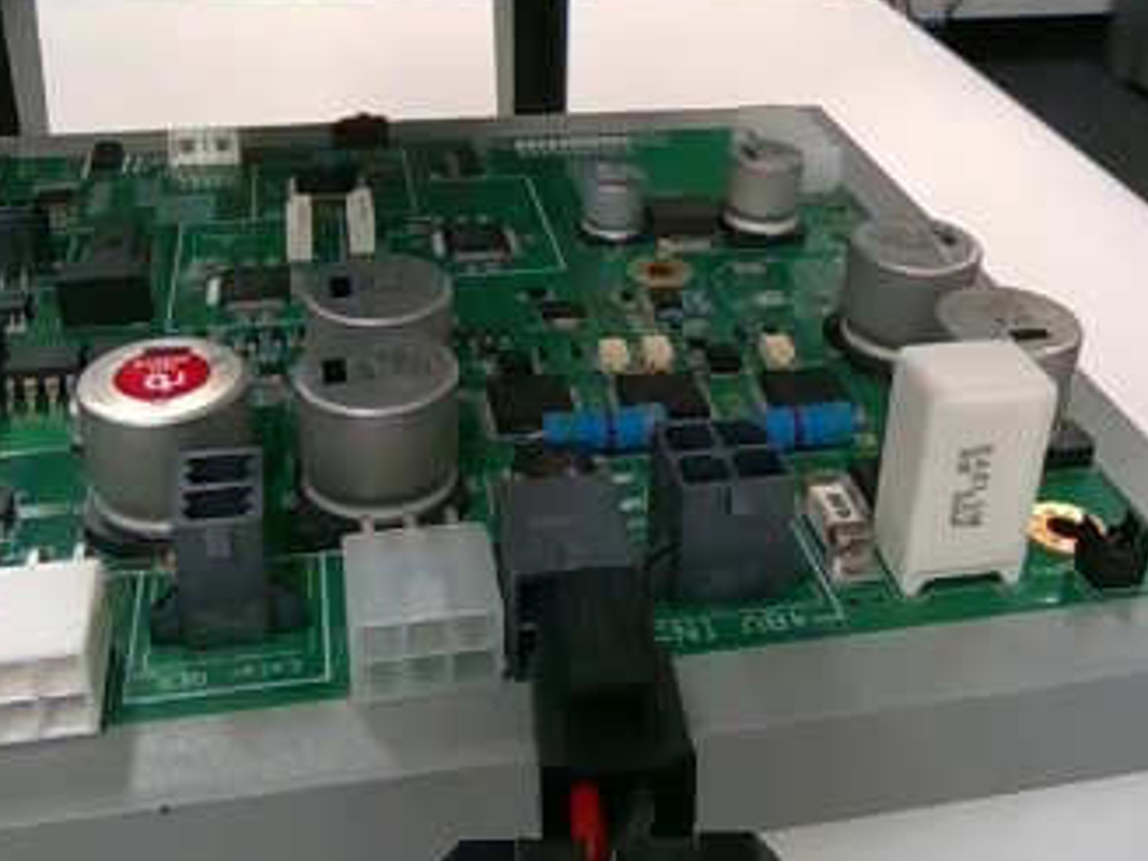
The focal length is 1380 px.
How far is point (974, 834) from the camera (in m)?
0.148
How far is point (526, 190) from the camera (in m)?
0.237
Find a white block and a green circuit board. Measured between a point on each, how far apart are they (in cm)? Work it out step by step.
White block: pixel (967, 446), depth ≈ 13.7 cm
Green circuit board: pixel (551, 299), depth ≈ 20.3 cm
Offset across the image ≈ 4.8 cm
Depth offset = 20.3 - 13.7 = 6.6 cm
Straight-line distance = √(offset across the image² + depth offset²) = √(4.8² + 6.6²) = 8.2 cm
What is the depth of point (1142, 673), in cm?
13.4
